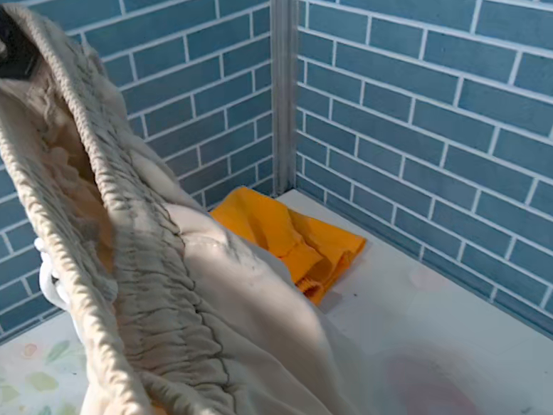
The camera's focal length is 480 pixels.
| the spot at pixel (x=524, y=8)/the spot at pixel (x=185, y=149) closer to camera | The spot at pixel (x=524, y=8). |
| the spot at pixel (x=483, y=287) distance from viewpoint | 29.7 inches. |
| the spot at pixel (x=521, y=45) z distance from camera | 24.0 inches. |
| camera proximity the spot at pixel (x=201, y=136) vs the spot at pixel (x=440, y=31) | The spot at pixel (x=440, y=31). |
